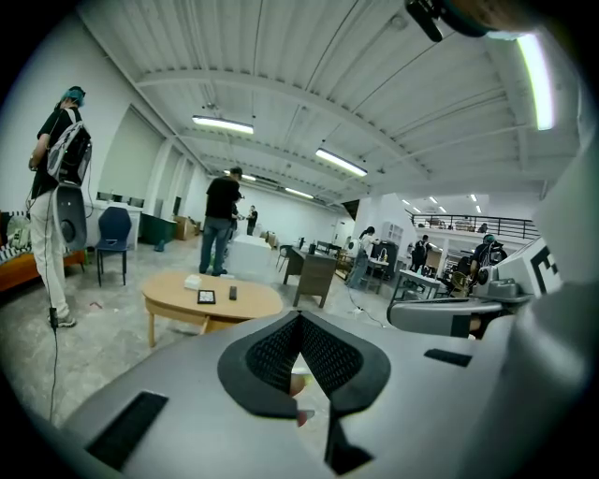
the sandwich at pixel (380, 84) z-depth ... not in frame
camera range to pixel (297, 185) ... 5.37m
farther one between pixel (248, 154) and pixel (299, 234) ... pixel (299, 234)
